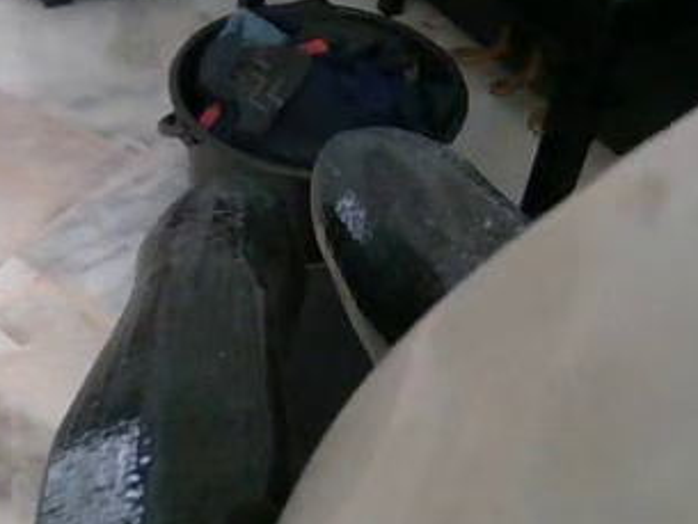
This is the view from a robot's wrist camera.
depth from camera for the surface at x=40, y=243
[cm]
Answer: 110.1 cm
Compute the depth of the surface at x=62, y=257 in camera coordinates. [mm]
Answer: 1087 mm
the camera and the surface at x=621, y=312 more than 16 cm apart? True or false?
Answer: false
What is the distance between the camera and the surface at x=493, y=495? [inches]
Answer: 2.9 in
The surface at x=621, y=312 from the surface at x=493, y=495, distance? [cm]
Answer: 1.7 cm
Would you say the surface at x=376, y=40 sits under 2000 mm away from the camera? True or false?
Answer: true
